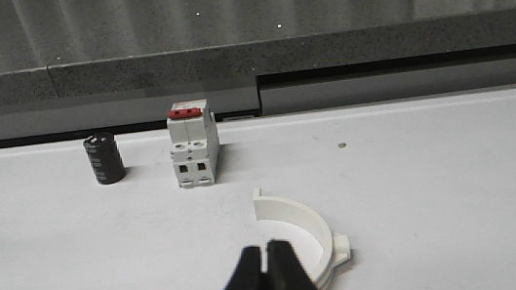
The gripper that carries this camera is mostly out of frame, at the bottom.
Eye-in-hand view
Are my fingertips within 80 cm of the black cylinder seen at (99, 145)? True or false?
true
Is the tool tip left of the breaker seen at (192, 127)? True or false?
false
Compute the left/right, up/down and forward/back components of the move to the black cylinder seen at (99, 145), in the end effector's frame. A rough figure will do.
left 17 cm, then down 9 cm, then forward 35 cm
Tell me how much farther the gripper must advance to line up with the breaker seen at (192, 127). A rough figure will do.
33 cm
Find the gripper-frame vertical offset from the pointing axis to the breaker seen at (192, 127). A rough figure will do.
down 7 cm
